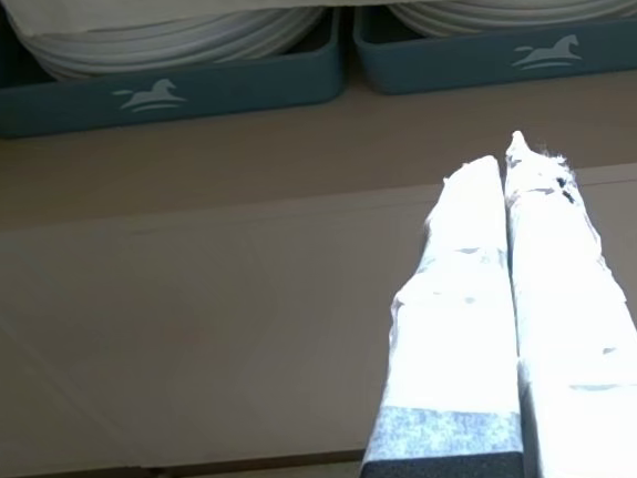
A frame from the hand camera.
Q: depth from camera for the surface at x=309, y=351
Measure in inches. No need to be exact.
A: Close to 22 inches.
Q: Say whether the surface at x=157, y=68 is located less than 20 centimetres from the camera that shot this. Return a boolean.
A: False
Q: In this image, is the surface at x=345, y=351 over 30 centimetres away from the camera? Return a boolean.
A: True
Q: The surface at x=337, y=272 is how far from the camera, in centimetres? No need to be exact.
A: About 48 centimetres from the camera.
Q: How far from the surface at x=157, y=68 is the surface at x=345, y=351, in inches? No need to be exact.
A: roughly 10 inches
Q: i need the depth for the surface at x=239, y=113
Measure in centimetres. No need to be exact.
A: The surface at x=239, y=113 sits about 50 centimetres away.
